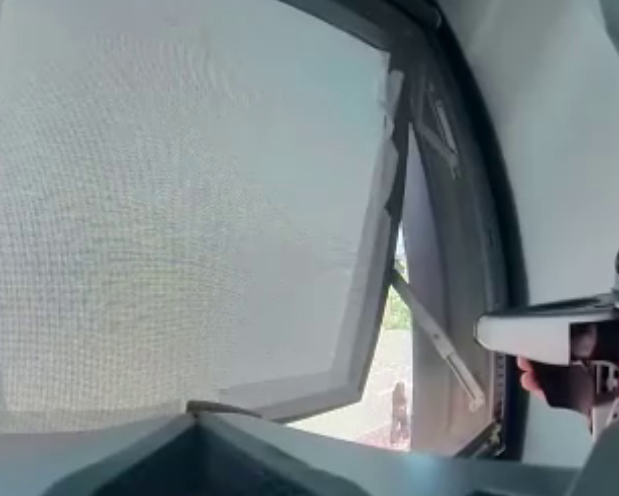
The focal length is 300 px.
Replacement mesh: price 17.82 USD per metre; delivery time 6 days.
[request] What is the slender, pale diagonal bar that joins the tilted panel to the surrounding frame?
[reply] A window support arm
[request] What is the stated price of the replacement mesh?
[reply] The stated price of the replacement mesh is 17.82 USD per metre.
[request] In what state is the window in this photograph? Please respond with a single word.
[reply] Open
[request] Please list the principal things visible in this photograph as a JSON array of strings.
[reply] ["window", "mesh covering", "window frame", "support arms", "pale wall", "white and dark device"]
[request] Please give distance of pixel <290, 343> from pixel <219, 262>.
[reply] 0.222 metres
